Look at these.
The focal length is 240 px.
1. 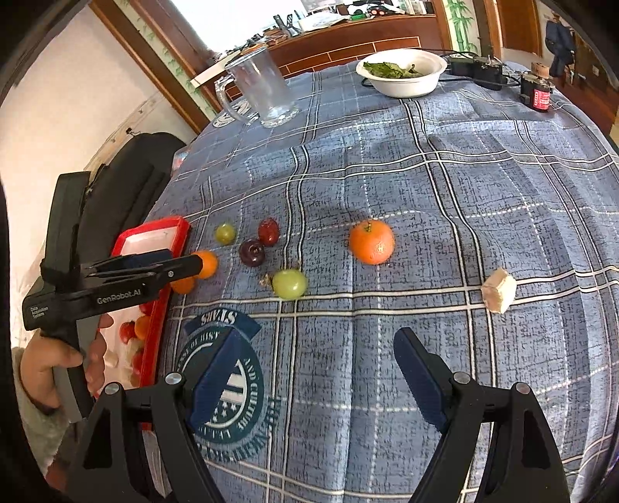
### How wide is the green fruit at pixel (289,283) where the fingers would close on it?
31 mm

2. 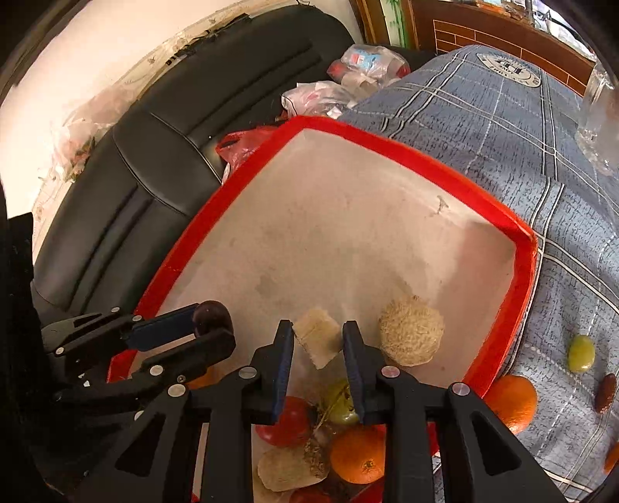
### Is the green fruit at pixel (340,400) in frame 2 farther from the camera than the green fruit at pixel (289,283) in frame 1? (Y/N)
N

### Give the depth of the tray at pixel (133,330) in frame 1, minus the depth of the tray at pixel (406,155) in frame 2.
107 mm

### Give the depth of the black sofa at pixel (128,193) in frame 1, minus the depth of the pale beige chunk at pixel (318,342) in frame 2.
728 mm

